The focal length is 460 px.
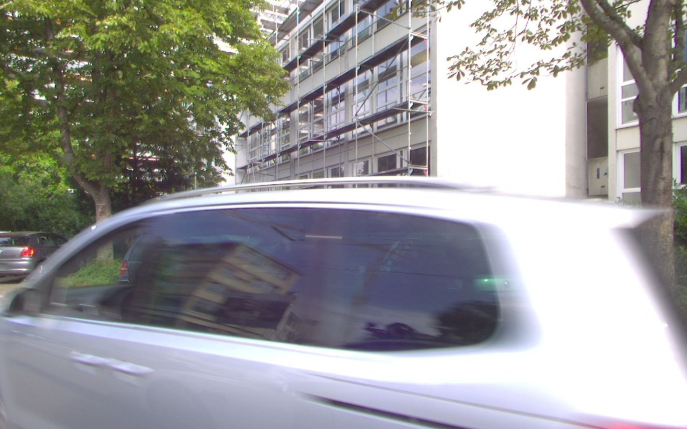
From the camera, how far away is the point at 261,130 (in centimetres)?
2802

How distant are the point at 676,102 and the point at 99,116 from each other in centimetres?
1332

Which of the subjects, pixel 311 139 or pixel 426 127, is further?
pixel 311 139

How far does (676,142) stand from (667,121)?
11.8 inches

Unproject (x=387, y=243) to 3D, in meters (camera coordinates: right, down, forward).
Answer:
(0.14, 0.09, 1.51)

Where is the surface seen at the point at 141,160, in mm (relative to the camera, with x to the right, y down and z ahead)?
(-8878, -2275, 20235)

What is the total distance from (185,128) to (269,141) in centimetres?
812

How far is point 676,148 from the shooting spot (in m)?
6.05

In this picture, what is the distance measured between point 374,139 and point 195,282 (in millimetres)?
14337

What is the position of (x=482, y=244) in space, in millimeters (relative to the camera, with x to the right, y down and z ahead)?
(411, 85, 1353)

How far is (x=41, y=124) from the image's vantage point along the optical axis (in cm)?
1601

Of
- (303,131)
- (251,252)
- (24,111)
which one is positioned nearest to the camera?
(251,252)

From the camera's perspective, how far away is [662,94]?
19.4 ft

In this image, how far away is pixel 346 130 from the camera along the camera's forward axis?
18.6 metres

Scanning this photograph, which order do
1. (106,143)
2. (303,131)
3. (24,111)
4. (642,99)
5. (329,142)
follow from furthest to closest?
(303,131)
(329,142)
(24,111)
(106,143)
(642,99)

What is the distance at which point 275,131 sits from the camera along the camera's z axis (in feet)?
91.1

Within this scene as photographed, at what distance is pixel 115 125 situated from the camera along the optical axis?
12.2 metres

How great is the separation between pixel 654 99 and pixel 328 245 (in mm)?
6160

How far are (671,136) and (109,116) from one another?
1262 centimetres

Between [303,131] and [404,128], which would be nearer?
[404,128]

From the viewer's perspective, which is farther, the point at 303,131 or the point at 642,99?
the point at 303,131

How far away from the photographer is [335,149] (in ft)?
66.4

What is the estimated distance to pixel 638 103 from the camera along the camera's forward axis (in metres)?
6.14
